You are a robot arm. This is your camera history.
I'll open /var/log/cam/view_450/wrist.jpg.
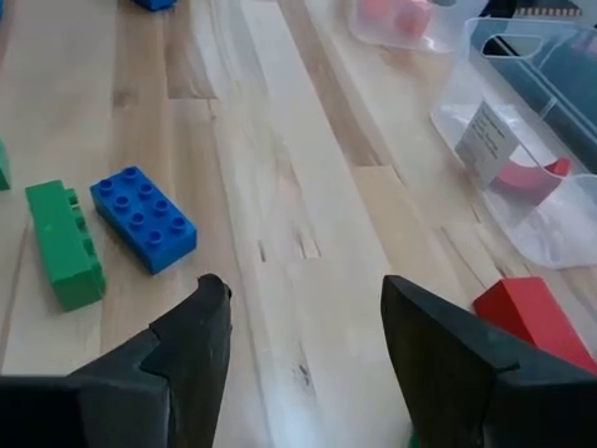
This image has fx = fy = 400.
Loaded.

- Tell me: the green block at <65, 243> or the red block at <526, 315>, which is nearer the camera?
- Should be the green block.
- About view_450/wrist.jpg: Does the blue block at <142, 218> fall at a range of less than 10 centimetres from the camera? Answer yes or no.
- no
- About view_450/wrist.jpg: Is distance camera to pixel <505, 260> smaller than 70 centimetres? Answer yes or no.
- yes
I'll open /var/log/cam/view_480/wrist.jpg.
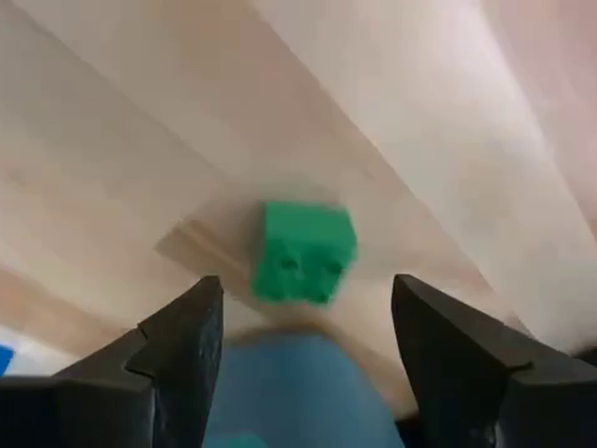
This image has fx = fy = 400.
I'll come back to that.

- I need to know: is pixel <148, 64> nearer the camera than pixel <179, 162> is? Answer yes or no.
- yes
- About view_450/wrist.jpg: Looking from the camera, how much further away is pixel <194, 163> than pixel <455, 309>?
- 20.1 centimetres more distance.
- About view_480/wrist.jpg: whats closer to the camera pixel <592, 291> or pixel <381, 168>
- It's pixel <381, 168>.
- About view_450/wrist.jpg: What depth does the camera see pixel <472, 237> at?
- That's 29.8 centimetres.
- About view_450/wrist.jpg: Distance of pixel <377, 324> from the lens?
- Pixel <377, 324> sits about 23.8 centimetres away.
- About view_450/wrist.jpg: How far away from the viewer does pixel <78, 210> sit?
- I'd estimate 21.2 centimetres.
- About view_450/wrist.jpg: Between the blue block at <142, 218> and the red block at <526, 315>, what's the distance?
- It comes to 22.0 centimetres.
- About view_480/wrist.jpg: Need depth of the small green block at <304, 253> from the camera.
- The depth is 13.1 centimetres.
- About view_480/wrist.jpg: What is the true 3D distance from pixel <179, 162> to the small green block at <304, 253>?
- Roughly 5.0 centimetres.
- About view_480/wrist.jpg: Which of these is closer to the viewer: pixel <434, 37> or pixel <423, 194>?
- Pixel <434, 37>.
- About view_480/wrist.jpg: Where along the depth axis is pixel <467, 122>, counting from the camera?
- 13.3 centimetres, roughly.
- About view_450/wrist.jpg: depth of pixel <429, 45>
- 45.5 centimetres from the camera.
